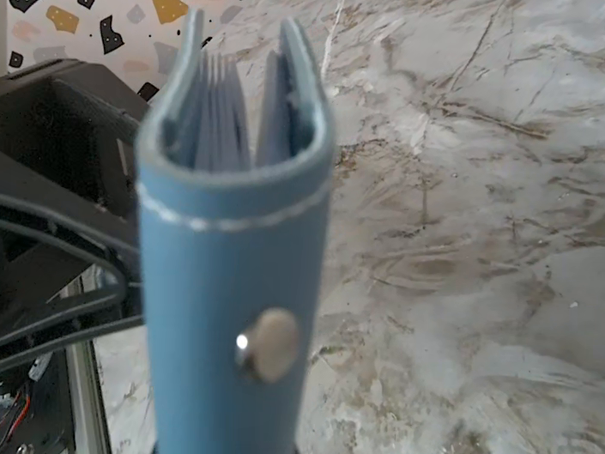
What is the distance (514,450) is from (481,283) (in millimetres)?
77

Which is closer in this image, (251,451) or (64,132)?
(251,451)

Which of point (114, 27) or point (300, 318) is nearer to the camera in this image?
point (300, 318)

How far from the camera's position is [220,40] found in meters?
0.661

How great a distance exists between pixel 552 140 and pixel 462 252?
8.1cm

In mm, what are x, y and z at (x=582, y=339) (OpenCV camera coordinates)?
(121, 43, 287)

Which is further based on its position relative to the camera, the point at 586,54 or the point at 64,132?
the point at 586,54

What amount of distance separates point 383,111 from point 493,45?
3.40 inches

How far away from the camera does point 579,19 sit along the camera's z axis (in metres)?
0.384

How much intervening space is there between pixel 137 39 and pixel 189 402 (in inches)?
28.58

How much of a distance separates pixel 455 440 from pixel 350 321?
85mm

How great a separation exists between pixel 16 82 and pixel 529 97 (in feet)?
1.017

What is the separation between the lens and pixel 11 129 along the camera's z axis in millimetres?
165

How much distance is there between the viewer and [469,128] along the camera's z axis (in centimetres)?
38.6

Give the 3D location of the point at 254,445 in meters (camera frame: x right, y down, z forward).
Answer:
(-0.005, 0.018, 0.057)

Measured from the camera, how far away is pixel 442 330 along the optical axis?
324 mm

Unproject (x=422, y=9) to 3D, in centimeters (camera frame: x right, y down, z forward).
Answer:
(9.8, -17.2, 48.0)

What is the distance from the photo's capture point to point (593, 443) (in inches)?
10.49

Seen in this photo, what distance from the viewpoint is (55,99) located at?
17.7 centimetres

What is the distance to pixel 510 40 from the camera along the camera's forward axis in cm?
40.8

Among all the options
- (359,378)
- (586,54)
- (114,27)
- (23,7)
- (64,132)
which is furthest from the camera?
(114,27)

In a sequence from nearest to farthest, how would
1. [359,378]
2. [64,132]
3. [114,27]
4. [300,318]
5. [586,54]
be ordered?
[300,318]
[64,132]
[359,378]
[586,54]
[114,27]

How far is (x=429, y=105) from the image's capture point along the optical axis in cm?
41.7
